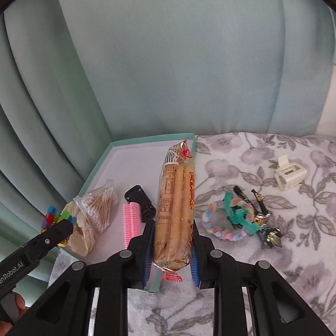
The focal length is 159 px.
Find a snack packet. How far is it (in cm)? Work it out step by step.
Location: (175, 204)
Edge pixels: (157, 203), (194, 206)
Span in pixels = sqrt((194 - 157)**2 + (206 - 203)**2) = 37 px
Real span ~ 2.3 cm
Depth = focal length * real span / span in pixels = 159 * 2.3 / 37 = 9.9 cm
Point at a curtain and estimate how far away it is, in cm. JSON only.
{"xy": [166, 72], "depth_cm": 23.9}
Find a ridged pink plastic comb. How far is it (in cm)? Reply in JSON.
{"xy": [128, 223], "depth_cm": 22.0}
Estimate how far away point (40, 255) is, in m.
0.100
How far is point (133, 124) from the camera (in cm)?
36.2
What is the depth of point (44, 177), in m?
0.267
